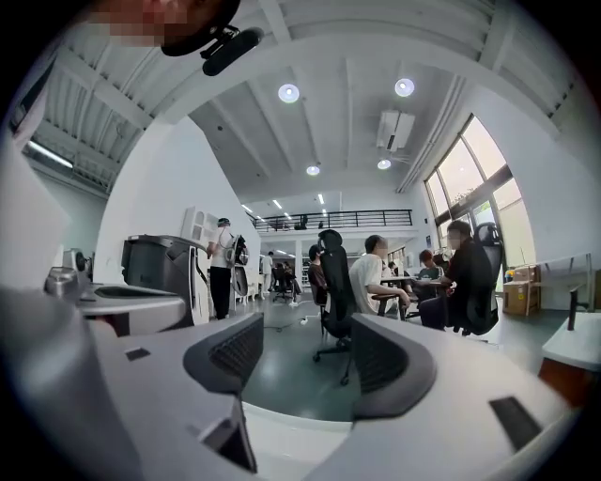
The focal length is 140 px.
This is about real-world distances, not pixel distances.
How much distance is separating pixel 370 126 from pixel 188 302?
6884 millimetres

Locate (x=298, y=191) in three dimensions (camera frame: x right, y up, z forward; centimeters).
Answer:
(-25.7, 264.5, 686.8)

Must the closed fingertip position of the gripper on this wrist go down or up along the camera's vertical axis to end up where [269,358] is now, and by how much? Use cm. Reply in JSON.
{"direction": "down", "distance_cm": 103.3}

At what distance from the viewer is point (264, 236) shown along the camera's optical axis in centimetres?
694.3

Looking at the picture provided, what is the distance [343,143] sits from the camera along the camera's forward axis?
519.7cm

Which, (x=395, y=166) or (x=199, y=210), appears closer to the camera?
(x=199, y=210)

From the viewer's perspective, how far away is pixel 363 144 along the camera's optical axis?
501.8cm

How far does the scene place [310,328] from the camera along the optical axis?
6.487ft

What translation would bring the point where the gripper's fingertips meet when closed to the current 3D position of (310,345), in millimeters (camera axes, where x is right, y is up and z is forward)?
(88, -1113, 1316)

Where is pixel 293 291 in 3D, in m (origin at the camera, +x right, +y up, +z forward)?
(-0.293, -1.436, 4.097)

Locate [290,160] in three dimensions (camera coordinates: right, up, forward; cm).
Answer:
(-60.2, 398.9, 616.8)

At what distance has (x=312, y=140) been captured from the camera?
5.107 meters

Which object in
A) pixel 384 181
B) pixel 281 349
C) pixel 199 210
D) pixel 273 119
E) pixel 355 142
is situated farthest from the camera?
pixel 384 181

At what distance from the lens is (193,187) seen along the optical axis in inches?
87.58

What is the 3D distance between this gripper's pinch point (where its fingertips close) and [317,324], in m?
2.405

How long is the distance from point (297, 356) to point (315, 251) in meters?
1.367

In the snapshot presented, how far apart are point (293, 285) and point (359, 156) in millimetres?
6176

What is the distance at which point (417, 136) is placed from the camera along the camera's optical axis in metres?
3.661

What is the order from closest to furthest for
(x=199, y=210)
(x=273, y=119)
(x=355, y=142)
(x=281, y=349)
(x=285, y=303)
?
1. (x=281, y=349)
2. (x=199, y=210)
3. (x=285, y=303)
4. (x=273, y=119)
5. (x=355, y=142)

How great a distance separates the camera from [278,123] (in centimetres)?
449.2

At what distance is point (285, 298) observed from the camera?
425.3cm

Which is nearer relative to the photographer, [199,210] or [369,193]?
[199,210]

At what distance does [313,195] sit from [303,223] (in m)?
1.539

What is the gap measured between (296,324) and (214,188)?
10.645 feet

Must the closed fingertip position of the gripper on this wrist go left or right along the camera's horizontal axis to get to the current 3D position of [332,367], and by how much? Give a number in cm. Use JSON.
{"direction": "right", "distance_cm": 26.1}

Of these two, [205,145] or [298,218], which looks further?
[298,218]

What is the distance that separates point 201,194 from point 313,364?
10.789 ft
